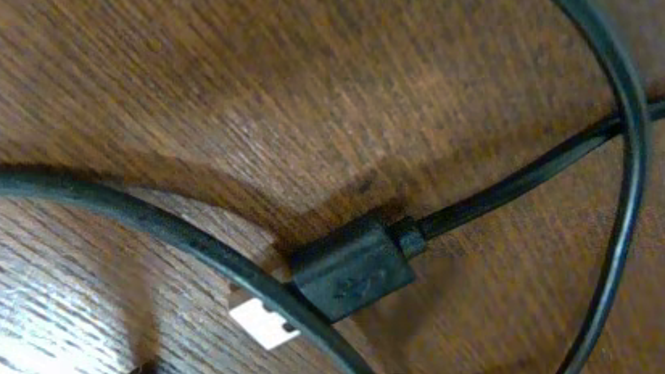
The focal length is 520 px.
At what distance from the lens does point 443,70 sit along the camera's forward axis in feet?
0.260

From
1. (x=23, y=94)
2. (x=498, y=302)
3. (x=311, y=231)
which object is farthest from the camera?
(x=498, y=302)

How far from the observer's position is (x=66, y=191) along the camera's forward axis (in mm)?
70

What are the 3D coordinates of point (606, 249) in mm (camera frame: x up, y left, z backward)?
(-12, -53, -107)

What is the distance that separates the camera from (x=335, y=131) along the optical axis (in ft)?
0.260

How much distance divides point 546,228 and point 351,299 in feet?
0.130

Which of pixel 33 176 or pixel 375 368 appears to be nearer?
pixel 33 176

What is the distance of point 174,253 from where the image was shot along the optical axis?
3.21 inches

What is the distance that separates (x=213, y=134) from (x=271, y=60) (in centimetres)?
1.3

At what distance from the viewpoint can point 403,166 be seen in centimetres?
8.5

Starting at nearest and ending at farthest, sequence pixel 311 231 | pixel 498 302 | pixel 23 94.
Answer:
1. pixel 23 94
2. pixel 311 231
3. pixel 498 302

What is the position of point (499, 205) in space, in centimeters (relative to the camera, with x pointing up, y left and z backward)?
(-0.3, -2.8, -9.2)

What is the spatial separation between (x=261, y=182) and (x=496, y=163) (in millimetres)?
39

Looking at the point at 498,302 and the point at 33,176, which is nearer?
the point at 33,176

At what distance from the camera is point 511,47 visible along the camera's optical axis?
0.264ft

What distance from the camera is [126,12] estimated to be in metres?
0.064

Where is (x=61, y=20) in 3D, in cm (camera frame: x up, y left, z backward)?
(2.0, 3.3, -6.2)

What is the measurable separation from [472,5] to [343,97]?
0.021 metres

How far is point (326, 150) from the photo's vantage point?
0.264ft

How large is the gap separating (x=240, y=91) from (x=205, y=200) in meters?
0.018

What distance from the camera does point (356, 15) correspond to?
72 mm

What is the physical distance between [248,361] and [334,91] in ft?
0.177

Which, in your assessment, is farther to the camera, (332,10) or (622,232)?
(622,232)
